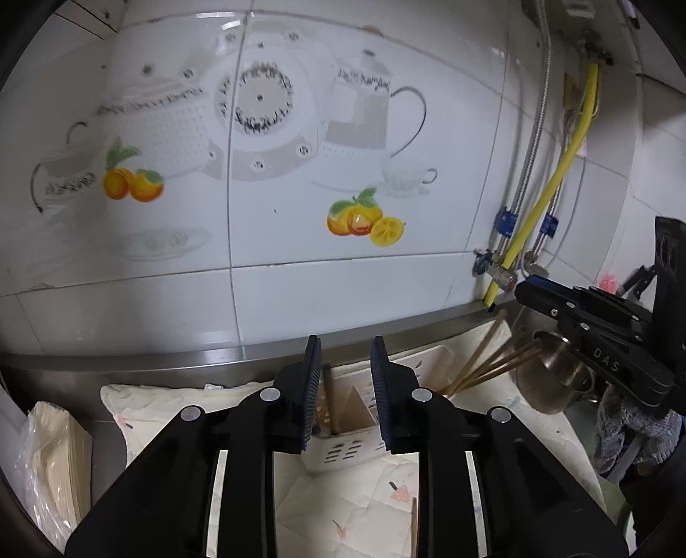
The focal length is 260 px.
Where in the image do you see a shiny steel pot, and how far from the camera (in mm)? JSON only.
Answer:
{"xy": [553, 378], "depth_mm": 328}

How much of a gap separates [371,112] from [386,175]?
71 millimetres

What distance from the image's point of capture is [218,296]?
260mm

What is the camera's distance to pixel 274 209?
238 millimetres

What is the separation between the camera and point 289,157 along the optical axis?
217mm

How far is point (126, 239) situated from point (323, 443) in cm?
26.4

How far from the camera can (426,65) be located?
20.6cm

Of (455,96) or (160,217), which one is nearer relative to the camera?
(160,217)

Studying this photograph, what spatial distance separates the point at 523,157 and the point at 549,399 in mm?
430

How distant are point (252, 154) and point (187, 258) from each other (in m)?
0.117

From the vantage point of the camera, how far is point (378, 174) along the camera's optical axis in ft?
0.855

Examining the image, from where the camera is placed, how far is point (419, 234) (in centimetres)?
32.7

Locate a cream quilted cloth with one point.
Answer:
(172, 412)

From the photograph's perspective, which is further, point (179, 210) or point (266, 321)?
point (266, 321)

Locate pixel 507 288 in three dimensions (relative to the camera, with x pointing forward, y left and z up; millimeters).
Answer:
(361, -256, -18)

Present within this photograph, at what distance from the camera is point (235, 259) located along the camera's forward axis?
9.76 inches

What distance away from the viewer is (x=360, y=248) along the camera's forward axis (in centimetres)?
30.3

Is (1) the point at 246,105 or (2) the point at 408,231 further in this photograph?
(2) the point at 408,231

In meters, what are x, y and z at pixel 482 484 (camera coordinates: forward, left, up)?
(0.050, -0.039, -0.059)
